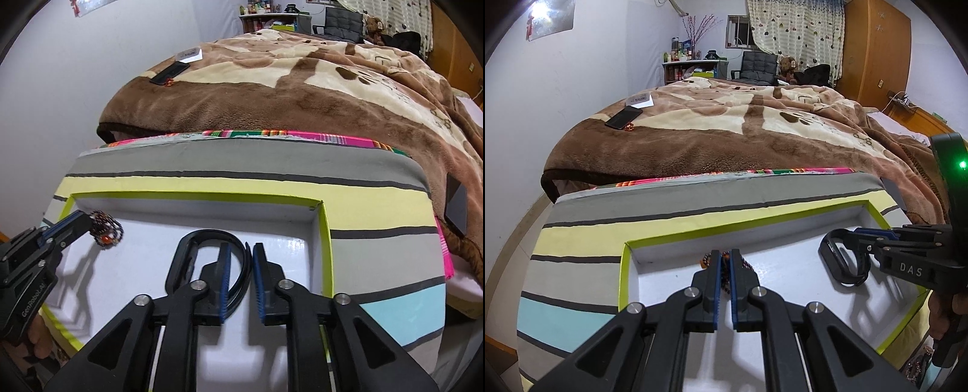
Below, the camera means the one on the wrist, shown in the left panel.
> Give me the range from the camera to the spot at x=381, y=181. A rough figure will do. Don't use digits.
fourteen centimetres
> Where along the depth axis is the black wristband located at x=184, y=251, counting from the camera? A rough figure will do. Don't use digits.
thirteen centimetres
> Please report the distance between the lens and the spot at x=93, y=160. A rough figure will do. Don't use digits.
twenty-five centimetres
